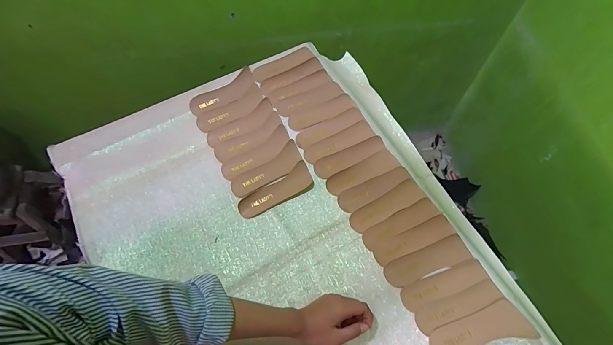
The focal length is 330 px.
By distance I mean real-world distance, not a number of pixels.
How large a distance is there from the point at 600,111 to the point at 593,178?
0.581 feet

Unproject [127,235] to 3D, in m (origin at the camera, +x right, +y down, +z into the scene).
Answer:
(-0.321, 0.113, 0.590)

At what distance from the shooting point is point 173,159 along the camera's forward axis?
2.207 ft

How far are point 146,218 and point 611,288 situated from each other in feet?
3.84

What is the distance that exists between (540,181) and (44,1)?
58.03 inches

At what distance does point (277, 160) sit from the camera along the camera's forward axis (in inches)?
25.78

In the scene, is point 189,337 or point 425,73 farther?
point 425,73

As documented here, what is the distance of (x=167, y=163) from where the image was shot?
2.198 ft

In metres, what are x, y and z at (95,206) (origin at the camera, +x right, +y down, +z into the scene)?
(-0.397, 0.064, 0.621)

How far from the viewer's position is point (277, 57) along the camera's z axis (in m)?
0.77

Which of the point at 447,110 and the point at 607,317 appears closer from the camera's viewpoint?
the point at 607,317

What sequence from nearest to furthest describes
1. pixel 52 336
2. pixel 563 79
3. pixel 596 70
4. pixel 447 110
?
1. pixel 52 336
2. pixel 596 70
3. pixel 563 79
4. pixel 447 110

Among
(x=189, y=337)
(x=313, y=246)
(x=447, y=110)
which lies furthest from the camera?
(x=447, y=110)

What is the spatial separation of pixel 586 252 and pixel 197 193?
3.449ft

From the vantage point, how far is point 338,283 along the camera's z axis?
1.829ft

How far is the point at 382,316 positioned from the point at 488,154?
0.94 metres

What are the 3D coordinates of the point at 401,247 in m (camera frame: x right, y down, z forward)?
(0.167, 0.131, 0.577)

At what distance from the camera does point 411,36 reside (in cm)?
102.7

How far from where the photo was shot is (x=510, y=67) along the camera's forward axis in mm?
1042

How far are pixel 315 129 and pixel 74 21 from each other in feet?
2.46

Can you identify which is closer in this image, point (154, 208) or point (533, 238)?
point (154, 208)

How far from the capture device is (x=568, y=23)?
0.82 m

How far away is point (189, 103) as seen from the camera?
711mm
